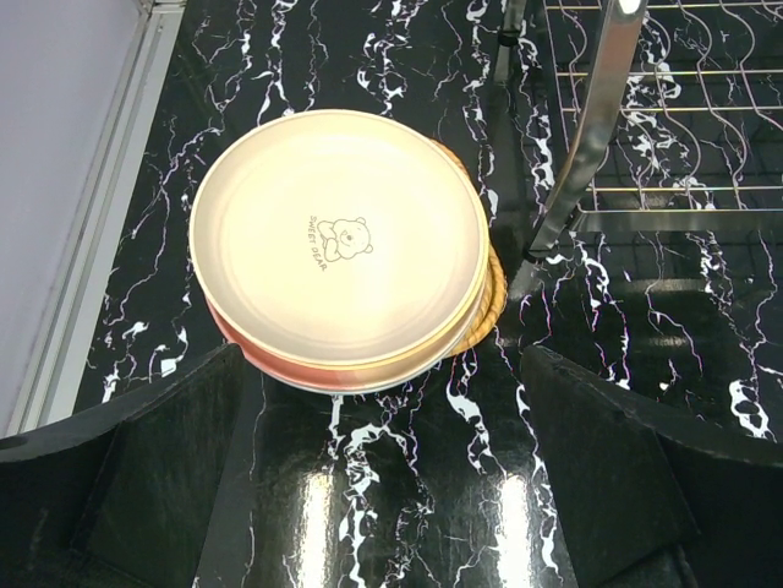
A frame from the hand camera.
How far should the hand move laterally to line up with the tan plate located at (340, 239)? I need it in centimeters. Reply in plain English.

It comes to 3.7 centimeters to the left.

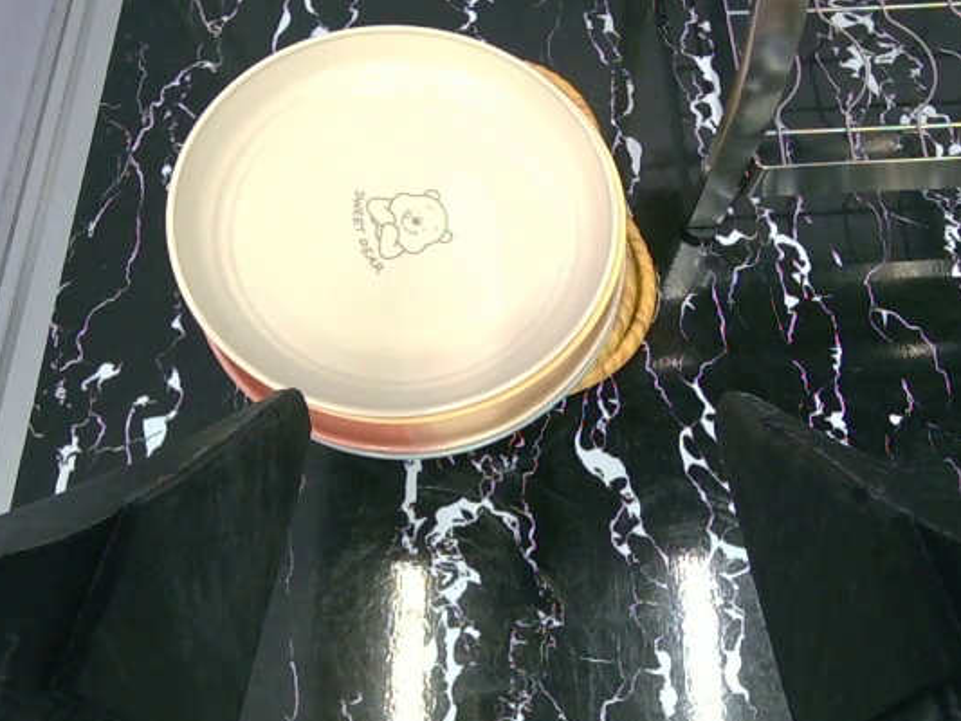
How far should the hand move laterally to line up with the tan plate located at (399, 208)? I need it in centimeters. Reply in plain English.

It comes to 6.0 centimeters to the left.

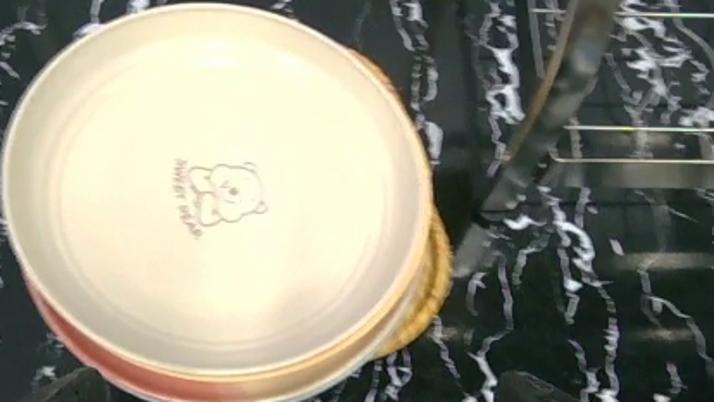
How far should the hand move laterally to line up with the tan plate located at (218, 183)? I need it in centimeters. Reply in plain English.

It comes to 4.8 centimeters to the left.

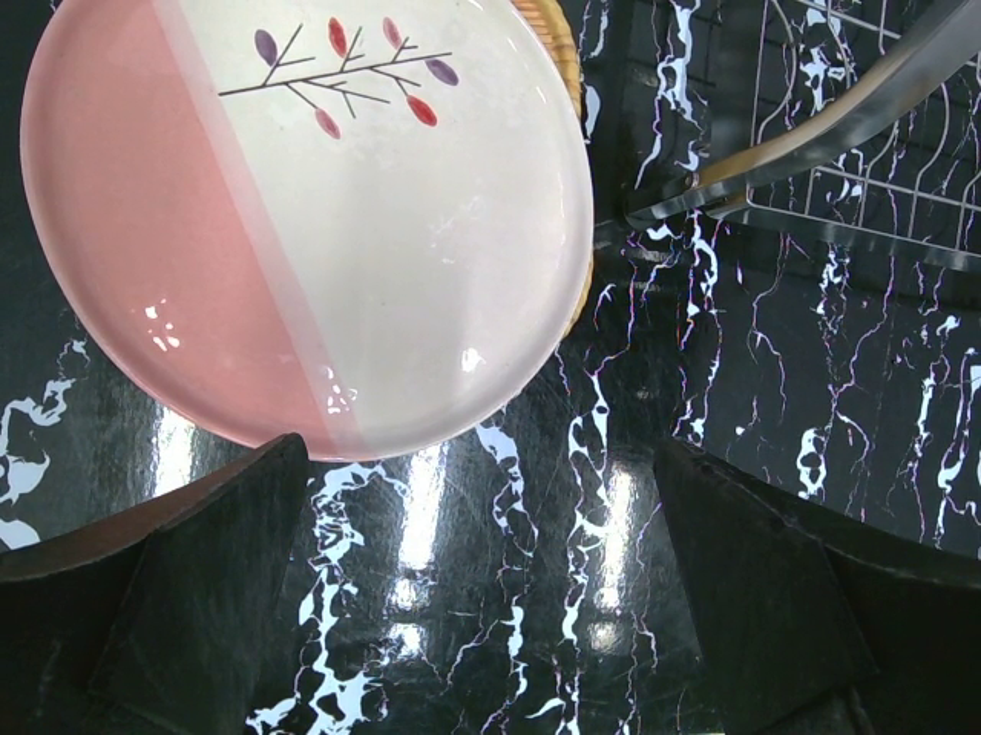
How far should the hand move laterally to line up with the pink-and-white plate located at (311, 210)? I need it in centimeters. Reply in plain English.

It comes to 7.0 centimeters to the left.

